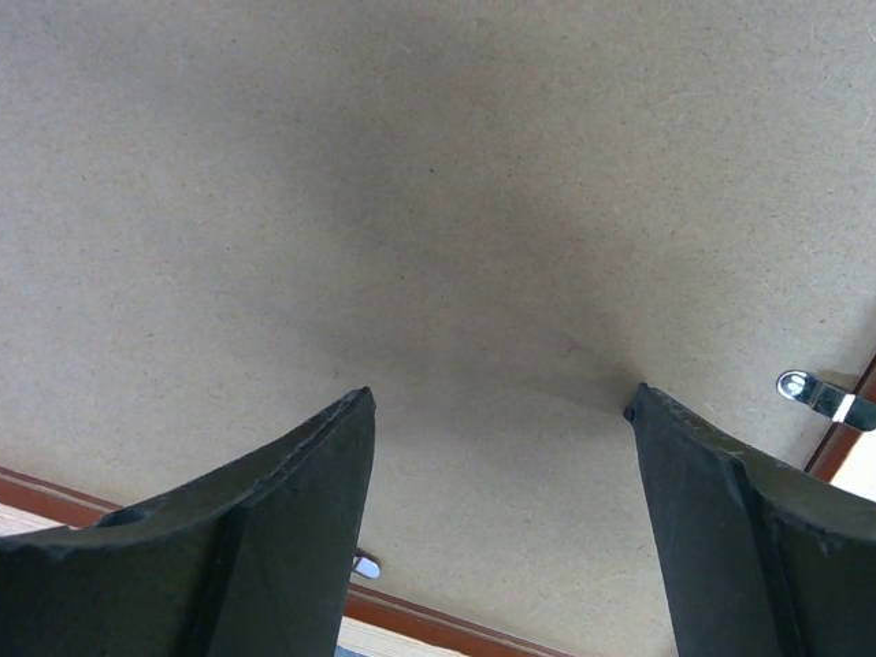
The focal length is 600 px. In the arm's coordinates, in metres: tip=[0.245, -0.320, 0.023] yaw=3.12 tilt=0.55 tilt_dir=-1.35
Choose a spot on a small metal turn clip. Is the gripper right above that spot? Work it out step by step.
Small metal turn clip: pixel (801, 386)
Going straight down, the gripper lands at: (508, 399)
Error right in the picture ~ 0.071 m
Error up in the picture ~ 0.008 m
Picture right, in the arm's axes = (cos(yaw), sin(yaw)) = (cos(3.12), sin(3.12)) = (-1.000, 0.022)
Picture up, in the arm's axes = (-sin(yaw), cos(yaw)) = (-0.022, -1.000)
Move = error right * picture right + error up * picture up = 0.071 * (-1.000, 0.022) + 0.008 * (-0.022, -1.000) = (-0.071, -0.006) m
Target = tip + move = (0.245, -0.320) + (-0.071, -0.006) = (0.174, -0.326) m
Length of the move = sqrt((-0.071)**2 + (-0.006)**2) = 0.071 m
Lined up (within 0.02 m)? 0.071 >= 0.02, so no
